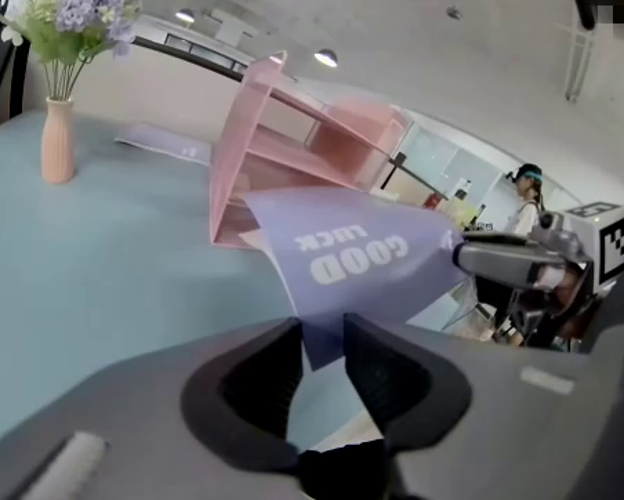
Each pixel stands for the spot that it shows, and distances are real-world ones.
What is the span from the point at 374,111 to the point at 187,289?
46.0 centimetres

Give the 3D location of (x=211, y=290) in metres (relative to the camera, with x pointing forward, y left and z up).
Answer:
(0.256, 0.129, -0.056)

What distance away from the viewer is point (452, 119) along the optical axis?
2731mm

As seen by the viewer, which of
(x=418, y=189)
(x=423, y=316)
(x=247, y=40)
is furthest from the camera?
(x=247, y=40)

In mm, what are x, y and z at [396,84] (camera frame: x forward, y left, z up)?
(3197, -1764, 3298)

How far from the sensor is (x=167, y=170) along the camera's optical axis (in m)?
0.388

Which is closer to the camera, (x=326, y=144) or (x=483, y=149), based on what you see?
(x=326, y=144)

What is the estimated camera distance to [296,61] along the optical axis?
14.951 ft

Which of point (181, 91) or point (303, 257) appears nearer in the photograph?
point (303, 257)

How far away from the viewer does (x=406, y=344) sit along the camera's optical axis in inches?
3.02

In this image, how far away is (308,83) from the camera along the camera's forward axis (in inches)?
191.68

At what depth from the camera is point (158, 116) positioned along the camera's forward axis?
481 millimetres

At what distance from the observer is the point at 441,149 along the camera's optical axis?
4199mm

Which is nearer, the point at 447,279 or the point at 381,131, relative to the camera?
the point at 447,279

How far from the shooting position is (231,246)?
326 mm

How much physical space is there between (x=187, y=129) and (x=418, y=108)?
4.188m

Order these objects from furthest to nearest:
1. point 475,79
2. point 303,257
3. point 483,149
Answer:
point 483,149 → point 475,79 → point 303,257

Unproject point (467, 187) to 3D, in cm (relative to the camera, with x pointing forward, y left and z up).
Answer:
(296.5, -270.5, 99.9)

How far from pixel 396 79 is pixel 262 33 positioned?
410.4cm

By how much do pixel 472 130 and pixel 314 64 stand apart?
4.641m

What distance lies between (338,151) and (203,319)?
1.378 feet

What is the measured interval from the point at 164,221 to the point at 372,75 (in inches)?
204.95

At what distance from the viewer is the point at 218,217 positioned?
0.972 feet
